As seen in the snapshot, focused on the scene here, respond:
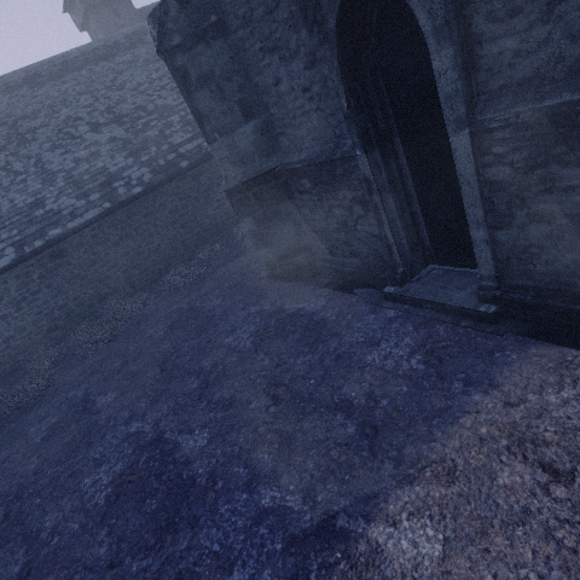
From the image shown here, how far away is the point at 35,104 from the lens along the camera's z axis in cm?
1578

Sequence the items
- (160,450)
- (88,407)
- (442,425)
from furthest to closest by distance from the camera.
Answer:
(88,407) > (160,450) > (442,425)

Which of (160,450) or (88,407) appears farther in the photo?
(88,407)

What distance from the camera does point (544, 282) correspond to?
443 cm

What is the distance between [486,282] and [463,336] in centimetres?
76

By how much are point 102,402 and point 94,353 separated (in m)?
3.11

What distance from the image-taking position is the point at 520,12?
3.49 meters

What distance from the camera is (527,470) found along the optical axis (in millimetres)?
3324

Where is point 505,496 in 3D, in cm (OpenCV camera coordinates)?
(181, 174, 322)

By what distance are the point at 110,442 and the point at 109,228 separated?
29.9 ft

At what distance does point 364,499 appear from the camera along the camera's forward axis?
369cm

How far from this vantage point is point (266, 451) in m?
4.75

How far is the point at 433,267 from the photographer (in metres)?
6.40

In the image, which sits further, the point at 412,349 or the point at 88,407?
the point at 88,407

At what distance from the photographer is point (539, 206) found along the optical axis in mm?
4017

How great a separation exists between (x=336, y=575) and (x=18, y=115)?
1896 cm

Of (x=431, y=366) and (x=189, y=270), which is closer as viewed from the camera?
(x=431, y=366)

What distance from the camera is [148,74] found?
1722cm

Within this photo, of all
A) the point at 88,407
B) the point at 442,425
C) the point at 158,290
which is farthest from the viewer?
the point at 158,290

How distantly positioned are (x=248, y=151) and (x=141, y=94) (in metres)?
11.8

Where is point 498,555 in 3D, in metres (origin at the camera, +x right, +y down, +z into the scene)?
(1.58, 2.02, 2.89)

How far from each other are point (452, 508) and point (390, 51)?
16.7 ft

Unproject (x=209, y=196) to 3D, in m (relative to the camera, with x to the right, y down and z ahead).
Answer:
(-3.15, -3.61, 15.19)
